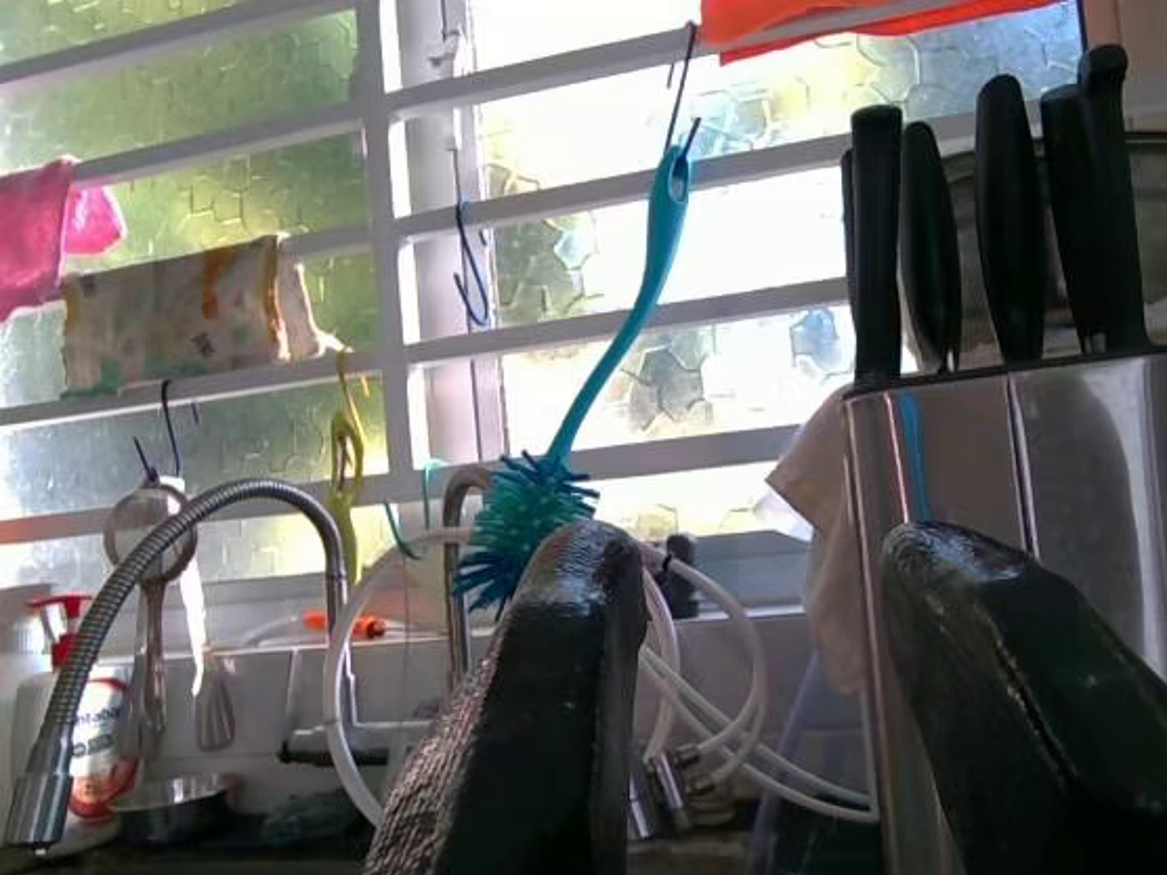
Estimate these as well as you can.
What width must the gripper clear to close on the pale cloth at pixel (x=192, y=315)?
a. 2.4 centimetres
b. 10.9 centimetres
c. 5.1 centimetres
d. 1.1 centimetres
b. 10.9 centimetres
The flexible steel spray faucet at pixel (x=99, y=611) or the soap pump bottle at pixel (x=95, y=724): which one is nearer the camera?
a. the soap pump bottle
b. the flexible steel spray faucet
b. the flexible steel spray faucet
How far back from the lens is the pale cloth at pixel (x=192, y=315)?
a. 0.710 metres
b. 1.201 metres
a. 0.710 metres
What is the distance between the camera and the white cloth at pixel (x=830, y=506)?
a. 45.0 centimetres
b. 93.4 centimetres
a. 45.0 centimetres
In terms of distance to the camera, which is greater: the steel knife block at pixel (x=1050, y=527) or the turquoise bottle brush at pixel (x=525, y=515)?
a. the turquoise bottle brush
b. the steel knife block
a. the turquoise bottle brush
